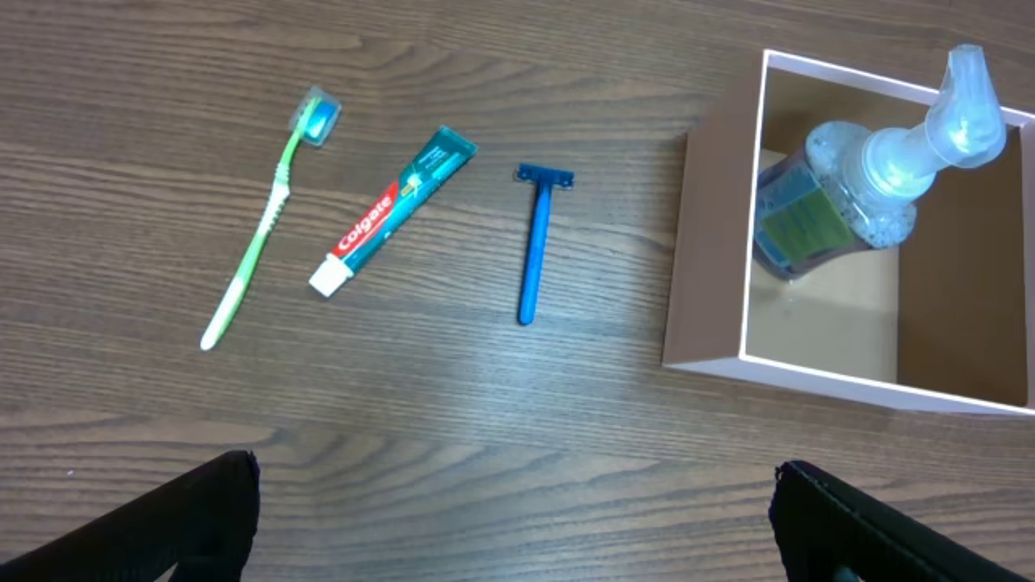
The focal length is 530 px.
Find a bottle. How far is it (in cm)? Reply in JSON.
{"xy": [835, 209], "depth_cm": 29.9}
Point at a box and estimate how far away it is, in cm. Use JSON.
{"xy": [896, 332], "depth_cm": 39.8}
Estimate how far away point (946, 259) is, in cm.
36.6
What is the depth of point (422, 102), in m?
0.38
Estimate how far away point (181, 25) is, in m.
0.37
